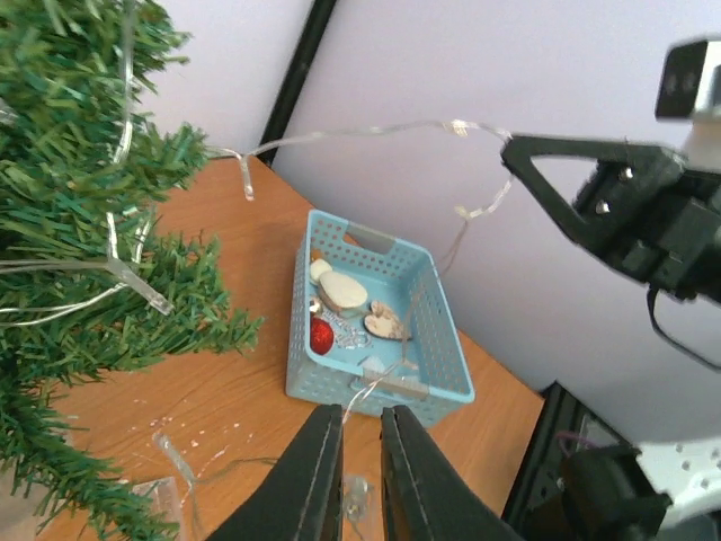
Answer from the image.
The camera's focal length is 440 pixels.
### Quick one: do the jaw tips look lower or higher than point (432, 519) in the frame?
higher

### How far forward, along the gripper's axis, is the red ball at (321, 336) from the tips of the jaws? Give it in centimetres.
37.3 cm

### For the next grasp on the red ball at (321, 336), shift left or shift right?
left

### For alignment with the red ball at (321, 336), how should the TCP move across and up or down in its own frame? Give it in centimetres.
4.8 cm to the left, then 21.8 cm down

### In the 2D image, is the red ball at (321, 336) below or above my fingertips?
above

